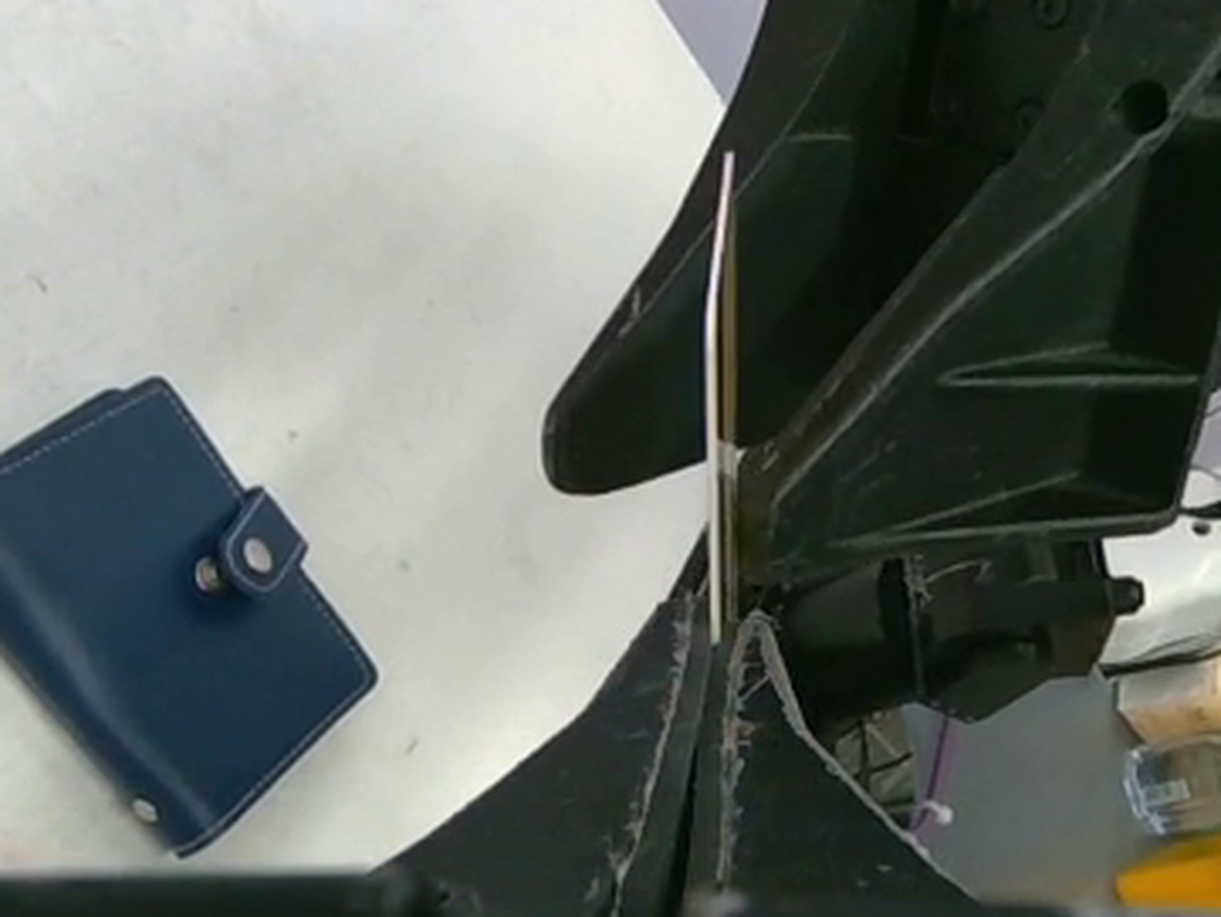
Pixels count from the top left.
Quick check: width of the navy card holder?
[A] 10.3 cm
[B] 21.8 cm
=> [A]
The navy card holder — depth?
[A] 32.9 cm
[B] 9.6 cm
[C] 17.8 cm
=> [A]
